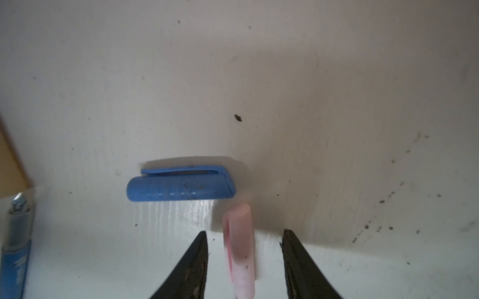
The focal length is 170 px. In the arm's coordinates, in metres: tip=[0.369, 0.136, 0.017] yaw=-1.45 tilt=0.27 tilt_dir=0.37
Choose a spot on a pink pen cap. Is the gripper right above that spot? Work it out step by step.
Pink pen cap: pixel (237, 217)
Where the gripper would land: (243, 240)
Error right in the image ≈ -0.003 m
Error up in the image ≈ 0.015 m
Image right, in the arm's axes = (cos(yaw), sin(yaw)) = (cos(-1.45), sin(-1.45)) = (0.121, -0.993)
Image up, in the arm's axes = (-sin(yaw), cos(yaw)) = (0.993, 0.121)
Move = error right × image right + error up × image up = -0.003 × (0.121, -0.993) + 0.015 × (0.993, 0.121) = (0.015, 0.005) m
Target = tip + move = (0.369, 0.136) + (0.015, 0.005) = (0.384, 0.141) m
Distance to move = √(0.015² + 0.005²) = 0.016 m
Lined up (within 0.02 m)? 0.016 < 0.02, so yes
